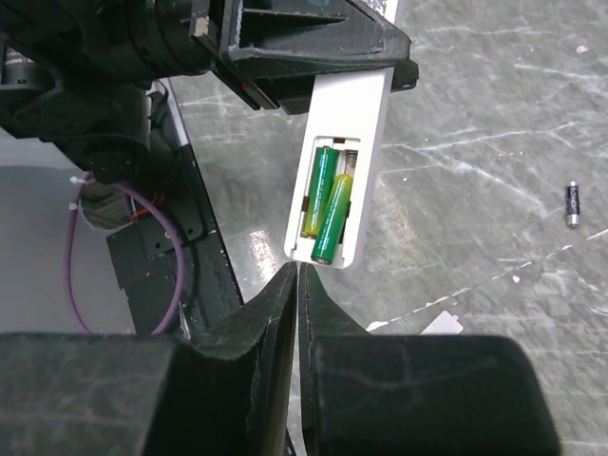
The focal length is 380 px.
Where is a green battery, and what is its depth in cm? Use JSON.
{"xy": [326, 161], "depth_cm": 16.6}
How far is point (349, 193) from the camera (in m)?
0.161
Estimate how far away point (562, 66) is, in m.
0.391
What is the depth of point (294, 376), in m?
0.046
